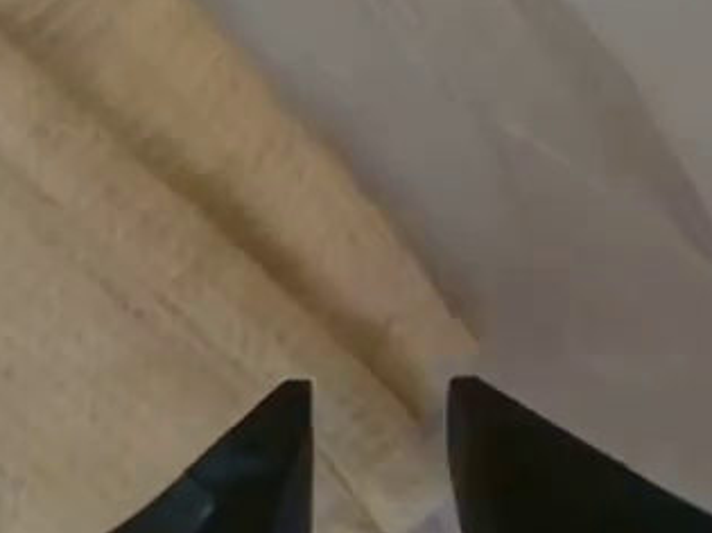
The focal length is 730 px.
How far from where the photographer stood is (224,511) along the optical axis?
6.4 centimetres

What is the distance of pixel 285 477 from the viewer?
0.071 metres

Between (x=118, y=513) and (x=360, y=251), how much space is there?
6.2 cm

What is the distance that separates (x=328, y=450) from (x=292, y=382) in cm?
3.0

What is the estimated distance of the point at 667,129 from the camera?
131 mm

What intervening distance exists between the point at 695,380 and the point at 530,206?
0.045 m

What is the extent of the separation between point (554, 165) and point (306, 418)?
0.222 feet

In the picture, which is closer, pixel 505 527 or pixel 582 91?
pixel 505 527

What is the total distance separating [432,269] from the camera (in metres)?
0.128

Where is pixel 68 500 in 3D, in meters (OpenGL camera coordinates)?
(-0.050, -0.040, -0.122)

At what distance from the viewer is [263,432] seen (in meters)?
0.081

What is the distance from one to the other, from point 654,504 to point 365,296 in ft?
0.214

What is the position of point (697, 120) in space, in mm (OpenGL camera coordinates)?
(59, 25, -131)

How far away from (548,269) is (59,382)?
3.38 inches

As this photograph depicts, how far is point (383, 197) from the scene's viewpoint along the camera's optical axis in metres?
0.125

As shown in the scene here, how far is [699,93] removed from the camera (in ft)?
0.429

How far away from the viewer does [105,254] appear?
0.117 metres

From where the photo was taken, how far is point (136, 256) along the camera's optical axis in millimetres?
117

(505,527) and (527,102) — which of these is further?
(527,102)

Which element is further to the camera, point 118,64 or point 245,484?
point 118,64

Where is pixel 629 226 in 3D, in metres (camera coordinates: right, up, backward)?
(0.048, 0.007, -0.132)
